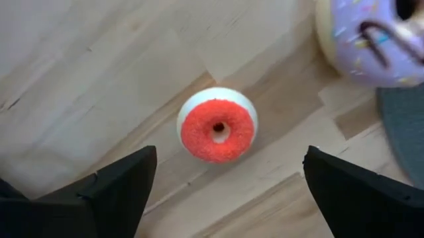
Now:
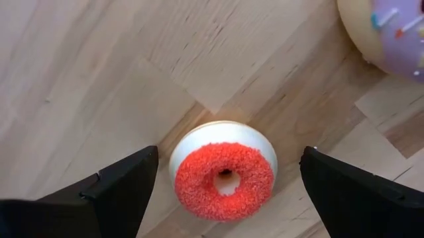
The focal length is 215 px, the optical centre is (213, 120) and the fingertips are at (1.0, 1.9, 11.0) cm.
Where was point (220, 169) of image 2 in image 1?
[218, 119]
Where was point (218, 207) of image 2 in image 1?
[211, 149]
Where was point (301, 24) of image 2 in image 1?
[288, 31]
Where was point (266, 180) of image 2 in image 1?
[249, 133]
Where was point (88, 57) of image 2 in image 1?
[133, 21]
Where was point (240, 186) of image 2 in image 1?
[230, 135]
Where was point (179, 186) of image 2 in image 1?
[185, 128]
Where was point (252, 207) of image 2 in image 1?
[235, 152]
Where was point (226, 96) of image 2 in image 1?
[229, 71]
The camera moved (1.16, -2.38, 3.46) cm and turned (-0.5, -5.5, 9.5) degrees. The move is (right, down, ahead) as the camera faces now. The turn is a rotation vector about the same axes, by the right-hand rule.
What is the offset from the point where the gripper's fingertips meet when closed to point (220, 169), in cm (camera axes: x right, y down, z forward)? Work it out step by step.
Same point in image 1: (218, 119)
Lens distortion: small
With the camera's turn undone = (218, 119) rotated by (0.5, 5.5, -9.5) degrees = (238, 115)
Shift in y = 115 − 169 = -54 px
Pixels from centre = 115 − 120 = -5 px
Depth = (focal length × move down − pixels from centre × move ahead) / shift = (215 × (-2.38) − (-5) × 3.46) / (-54) = (-511.7 − (-17.3)) / (-54) = -494.4 / (-54) = 9.2 cm
Right of the camera = (x − centre x) × depth / focal length = (220 − 213) × 9.2 / 215 = 0.3 cm
Down from the camera = (y − centre y) × depth / focal length = (169 − 120) × 9.2 / 215 = 2.1 cm
Offset = (right, down, depth) − fingertips = (0.3, 2.1, 9.2) − (1.0, 1.9, 11.0) = (-0.7, 0.2, -1.8) cm
Would the fingertips close on that exact spot? yes
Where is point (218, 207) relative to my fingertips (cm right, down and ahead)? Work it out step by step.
Same point in image 1: (211, 149)
Lens distortion: small
With the camera's turn undone = (211, 149) rotated by (0.5, 5.5, -9.5) degrees = (236, 145)
Shift in y = 145 − 207 = -62 px
Pixels from centre = 145 − 120 = 25 px
Depth = (focal length × move down − pixels from centre × move ahead) / shift = (215 × (-2.38) − 25 × 3.46) / (-62) = (-511.7 − 86.5) / (-62) = -598.2 / (-62) = 9.6 cm
Right of the camera = (x − centre x) × depth / focal length = (218 − 213) × 9.6 / 215 = 0.2 cm
Down from the camera = (y − centre y) × depth / focal length = (207 − 120) × 9.6 / 215 = 3.9 cm
Offset = (right, down, depth) − fingertips = (0.2, 3.9, 9.6) − (1.0, 1.9, 11.0) = (-0.8, 2.0, -1.4) cm
Would the fingertips close on that exact spot? maybe
